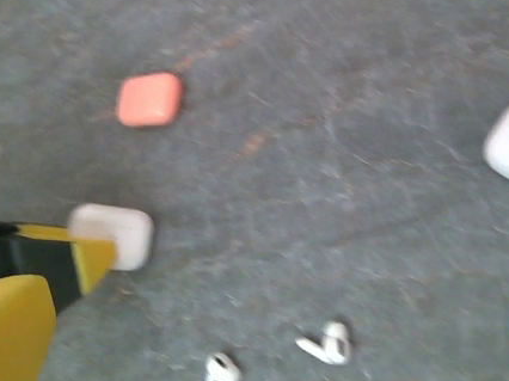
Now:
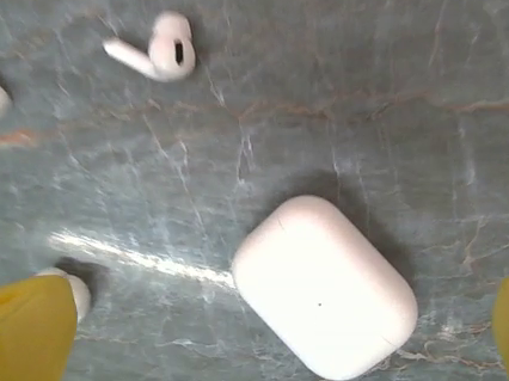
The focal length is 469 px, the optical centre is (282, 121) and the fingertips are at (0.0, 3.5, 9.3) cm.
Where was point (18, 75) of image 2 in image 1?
[246, 359]
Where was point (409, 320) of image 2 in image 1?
out of view
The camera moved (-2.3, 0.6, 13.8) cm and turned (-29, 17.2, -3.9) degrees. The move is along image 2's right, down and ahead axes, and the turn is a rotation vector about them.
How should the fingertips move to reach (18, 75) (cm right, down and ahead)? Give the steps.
Match in image 1: (246, 359)
Lens distortion: small
Without the rotation = (246, 359) rotated by (29, -17.2, 3.9) degrees = (98, 102)
Parallax in x = 98 - 18 = 80 px
Pixels from centre = 98 - 282 = -184 px
Depth = (focal length · move right - pixels from centre · move ahead) / parallax = (469 · (-2.3) - (-184) · 13.8) / 80 = (-1078.7 - (-2539.2)) / 80 = 1460.5 / 80 = 18.3 cm
Right of the camera = (x - centre x) · depth / focal length = (18 - 282) · 18.3 / 469 = -10.3 cm
Down from the camera = (y - centre y) · depth / focal length = (75 - 121) · 18.3 / 469 = -1.8 cm
From the fingertips = (right, down, depth) - fingertips = (-10.3, -1.8, 18.3) - (0.0, 3.5, 9.3) = (-10.3, -5.3, 9.0) cm
Between the fingers? no
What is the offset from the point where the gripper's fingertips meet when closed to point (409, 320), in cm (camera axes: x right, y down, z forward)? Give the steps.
Match in image 1: out of view, so can't triangulate
Depth ≈ 14.7 cm
Right of the camera = (x - centre x) · depth / focal length = (409 - 282) · 14.7 / 469 = 4.0 cm
Down from the camera = (y - centre y) · depth / focal length = (320 - 121) · 14.7 / 469 = 6.2 cm
From the fingertips = (right, down, depth) - fingertips = (4.0, 6.2, 14.7) - (0.0, 3.5, 9.3) = (4.0, 2.7, 5.4) cm
Between the fingers? no
